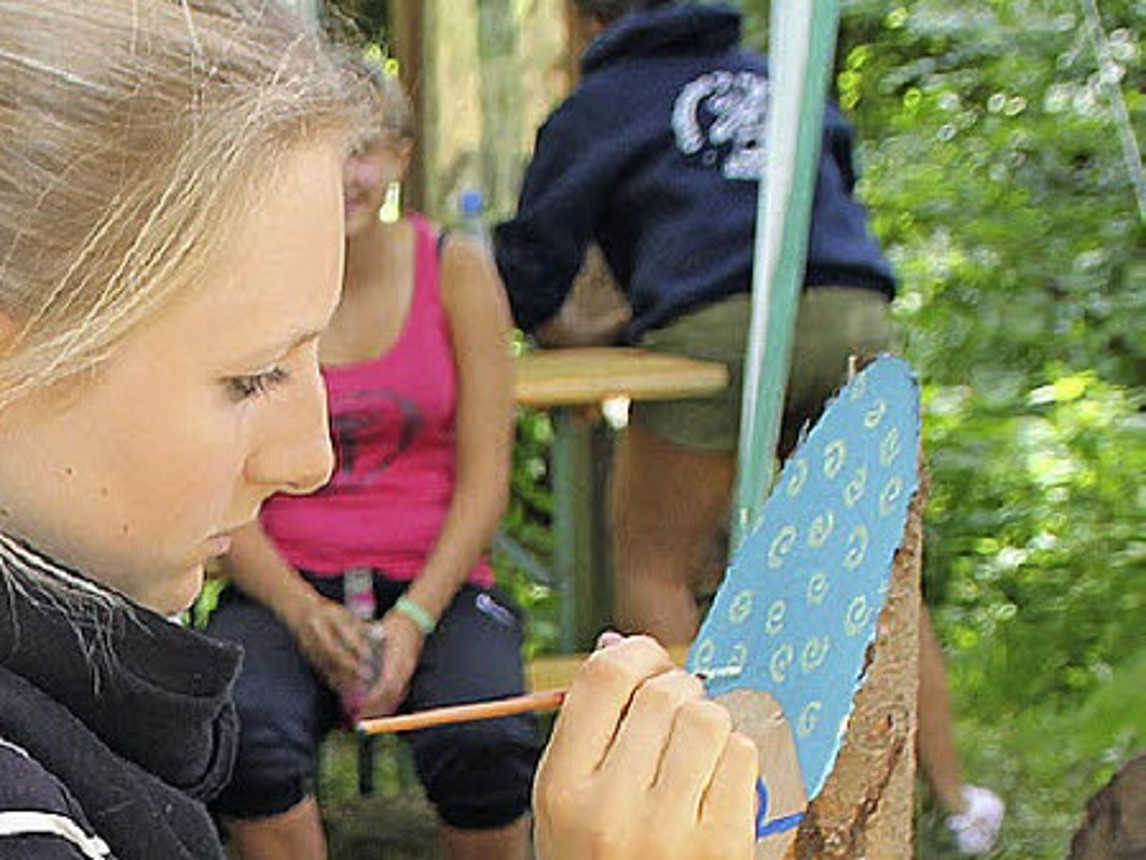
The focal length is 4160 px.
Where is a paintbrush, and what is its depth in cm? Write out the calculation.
Position in the image: (496, 710)
Edges: (358, 731), (741, 669)
Size in the image = sqrt((741 - 358)^2 + (731 - 669)^2) = 388 px
Physical size: about 17.0 cm
Depth = focal length * physical size / size in the image = 4160 * 17.0 / 388 = 182.3 cm
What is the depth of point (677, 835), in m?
1.718
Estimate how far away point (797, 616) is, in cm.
184.3
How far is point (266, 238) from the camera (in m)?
1.715
